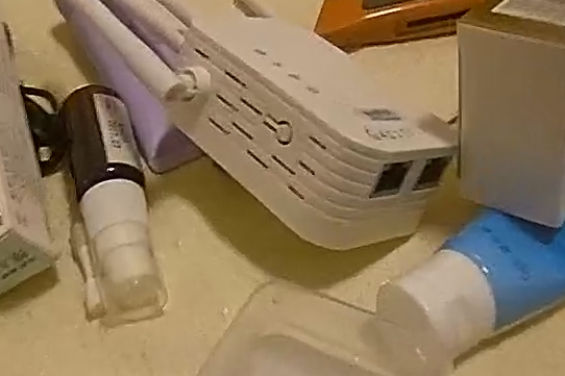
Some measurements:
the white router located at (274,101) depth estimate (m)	0.214
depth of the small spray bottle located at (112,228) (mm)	235
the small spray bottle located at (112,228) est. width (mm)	21
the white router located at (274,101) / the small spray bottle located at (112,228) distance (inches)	2.5
